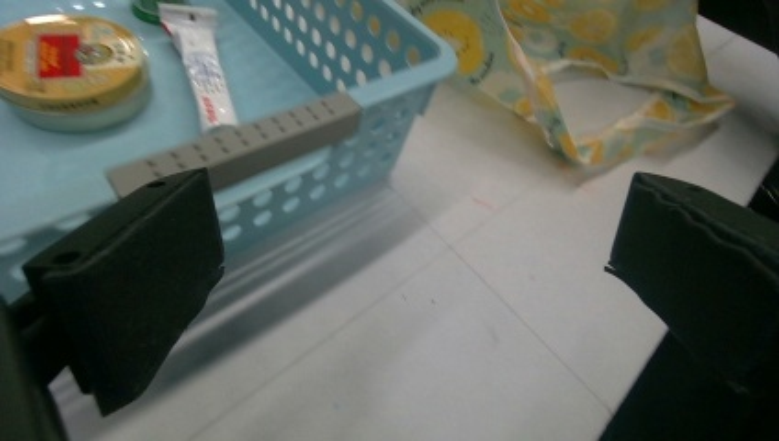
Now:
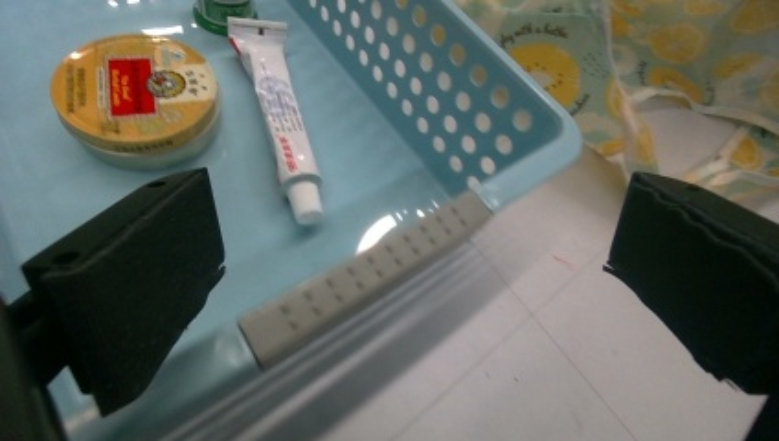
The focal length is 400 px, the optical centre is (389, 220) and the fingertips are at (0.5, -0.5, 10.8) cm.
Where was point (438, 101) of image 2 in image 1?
[333, 45]
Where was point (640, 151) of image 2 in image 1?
[540, 97]
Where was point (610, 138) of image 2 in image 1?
[522, 95]
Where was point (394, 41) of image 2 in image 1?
[295, 1]
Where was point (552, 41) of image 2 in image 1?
[452, 7]
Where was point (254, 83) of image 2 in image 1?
[182, 57]
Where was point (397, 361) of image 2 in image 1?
[316, 287]
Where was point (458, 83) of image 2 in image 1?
[344, 22]
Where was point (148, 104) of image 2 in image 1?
[75, 69]
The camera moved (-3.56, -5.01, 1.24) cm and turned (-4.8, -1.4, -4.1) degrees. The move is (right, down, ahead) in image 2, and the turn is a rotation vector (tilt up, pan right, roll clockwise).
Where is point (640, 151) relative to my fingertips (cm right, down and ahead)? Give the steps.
Same point in image 1: (540, 97)
Lens distortion: small
Corrected for the turn = (540, 97) rotated by (4.8, 1.4, 4.1) degrees = (566, 70)
Shift in y = 70 − 151 = -81 px
Pixels from centre = 70 − 220 = -150 px
Depth = (focal length × move down − pixels from centre × move ahead) ÷ shift = (400 × (-5.01) − (-150) × 1.24) ÷ (-81) = (-2004 − (-186)) ÷ (-81) = -1818 ÷ (-81) = 22.4 cm
Right of the camera = (x − centre x) × depth ÷ focal length = (640 − 389) × 22.4 ÷ 400 = 14.1 cm
Down from the camera = (y − centre y) × depth ÷ focal length = (151 − 220) × 22.4 ÷ 400 = -3.9 cm
Offset = (right, down, depth) − fingertips = (14.1, -3.9, 22.4) − (0.5, -0.5, 10.8) = (13.6, -3.4, 11.6) cm
Is that point where the fingertips would close? no
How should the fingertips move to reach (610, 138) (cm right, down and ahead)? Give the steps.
Same point in image 1: (522, 95)
Lens distortion: small
Corrected for the turn = (522, 95) rotated by (4.8, 1.4, 4.1) degrees = (547, 67)
Shift in y = 67 − 138 = -71 px
Pixels from centre = 67 − 220 = -153 px
Depth = (focal length × move down − pixels from centre × move ahead) ÷ shift = (400 × (-5.01) − (-153) × 1.24) ÷ (-71) = (-2004 − (-189.72)) ÷ (-71) = -1814.28 ÷ (-71) = 25.6 cm
Right of the camera = (x − centre x) × depth ÷ focal length = (610 − 389) × 25.6 ÷ 400 = 14.1 cm
Down from the camera = (y − centre y) × depth ÷ focal length = (138 − 220) × 25.6 ÷ 400 = -5.2 cm
Offset = (right, down, depth) − fingertips = (14.1, -5.2, 25.6) − (0.5, -0.5, 10.8) = (13.6, -4.7, 14.8) cm
Is that point where the fingertips would close? no
